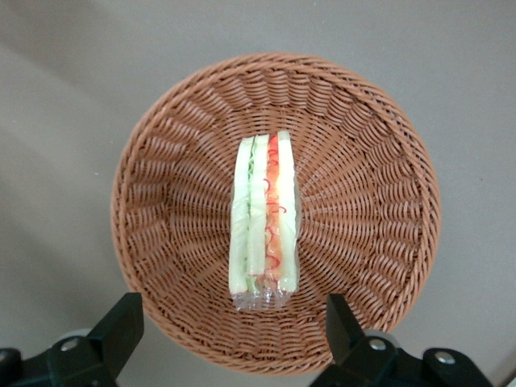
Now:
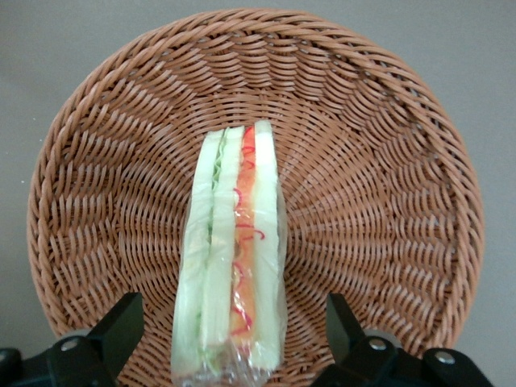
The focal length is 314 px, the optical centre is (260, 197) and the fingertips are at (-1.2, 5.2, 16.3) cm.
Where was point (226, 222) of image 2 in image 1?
[260, 201]
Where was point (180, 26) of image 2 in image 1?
[227, 64]
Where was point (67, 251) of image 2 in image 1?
[136, 225]
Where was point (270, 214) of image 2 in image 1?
[290, 196]
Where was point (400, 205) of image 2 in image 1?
[384, 194]
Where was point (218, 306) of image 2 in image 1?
[258, 253]
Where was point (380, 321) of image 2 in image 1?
[368, 282]
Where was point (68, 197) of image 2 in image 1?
[139, 185]
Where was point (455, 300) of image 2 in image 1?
[420, 262]
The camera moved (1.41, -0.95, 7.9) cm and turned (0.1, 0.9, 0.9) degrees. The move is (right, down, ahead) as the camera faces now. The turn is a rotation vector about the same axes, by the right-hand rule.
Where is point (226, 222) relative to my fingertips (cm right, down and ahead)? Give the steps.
Match in image 1: (260, 201)
Lens distortion: small
Without the rotation = (260, 201) rotated by (-0.1, -0.9, -0.9) degrees = (255, 202)
Shift in x = 255 - 226 = 29 px
Pixels from centre = 255 - 260 = -5 px
Depth = (focal length × move right - pixels from centre × move ahead) / shift = (314 × 1.41 - (-5) × 7.9) / 29 = (442.74 - (-39.5)) / 29 = 482.24 / 29 = 16.6 cm
Right of the camera = (x - centre x) × depth / focal length = (226 - 260) × 16.6 / 314 = -1.8 cm
Down from the camera = (y - centre y) × depth / focal length = (222 - 197) × 16.6 / 314 = 1.3 cm
From the fingertips = (right, down, depth) - fingertips = (-1.8, 1.3, 16.6) - (-1.2, 5.2, 16.3) = (-0.6, -3.9, 0.3) cm
Is that point where the fingertips would close? no
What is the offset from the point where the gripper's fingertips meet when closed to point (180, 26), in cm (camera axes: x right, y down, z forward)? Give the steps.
Match in image 1: (227, 64)
Lens distortion: small
Without the rotation = (227, 64) rotated by (-0.1, -0.9, -0.9) degrees = (220, 65)
Shift in x = 220 - 180 = 40 px
Pixels from centre = 220 - 260 = -40 px
Depth = (focal length × move right - pixels from centre × move ahead) / shift = (314 × 1.41 - (-40) × 7.9) / 40 = (442.74 - (-316)) / 40 = 758.74 / 40 = 19.0 cm
Right of the camera ≈ -4.9 cm
Down from the camera ≈ -10.5 cm
From the fingertips = (right, down, depth) - fingertips = (-4.9, -10.5, 19.0) - (-1.2, 5.2, 16.3) = (-3.7, -15.7, 2.7) cm
Is that point where the fingertips would close? no
